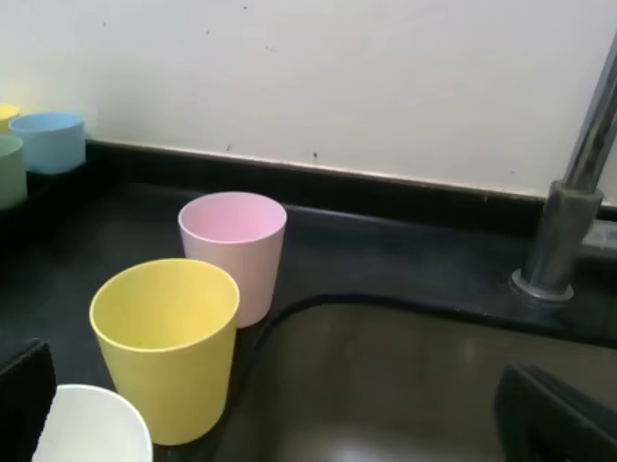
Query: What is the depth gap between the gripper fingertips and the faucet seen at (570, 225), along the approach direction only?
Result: ~23.5 cm
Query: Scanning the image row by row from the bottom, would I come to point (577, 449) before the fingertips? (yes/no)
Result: yes
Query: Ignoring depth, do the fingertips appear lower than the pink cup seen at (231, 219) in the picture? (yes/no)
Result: yes
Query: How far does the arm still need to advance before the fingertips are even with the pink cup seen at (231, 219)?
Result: ~24.3 cm
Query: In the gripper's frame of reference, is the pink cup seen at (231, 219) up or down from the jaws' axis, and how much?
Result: down by 10.1 cm
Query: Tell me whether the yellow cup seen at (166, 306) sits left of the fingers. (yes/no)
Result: yes
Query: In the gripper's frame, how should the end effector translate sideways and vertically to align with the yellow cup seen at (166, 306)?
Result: left by 7.0 cm, down by 11.0 cm
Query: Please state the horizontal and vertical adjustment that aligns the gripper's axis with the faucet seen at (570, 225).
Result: right by 22.3 cm, down by 9.9 cm
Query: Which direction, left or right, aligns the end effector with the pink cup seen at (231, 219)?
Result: left
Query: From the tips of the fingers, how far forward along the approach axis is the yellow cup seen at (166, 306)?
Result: ~14.8 cm
